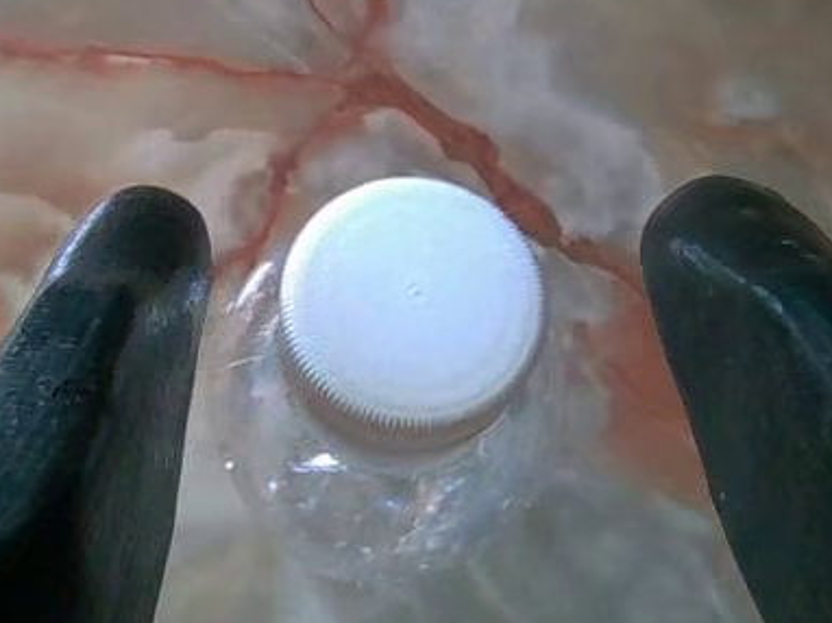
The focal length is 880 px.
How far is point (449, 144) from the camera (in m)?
0.258
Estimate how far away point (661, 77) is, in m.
0.271
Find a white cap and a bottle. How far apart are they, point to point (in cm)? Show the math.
White cap: at (412, 303), depth ≈ 9.4 cm
Bottle: at (386, 436), depth ≈ 9.2 cm
Difference across the image ≈ 1.4 cm
Depth difference = 9.4 - 9.2 = 0.2 cm
Straight-line distance = sqrt(difference across the image^2 + depth difference^2) = sqrt(1.4^2 + 0.2^2) = 1.4 cm
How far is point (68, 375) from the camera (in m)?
0.066
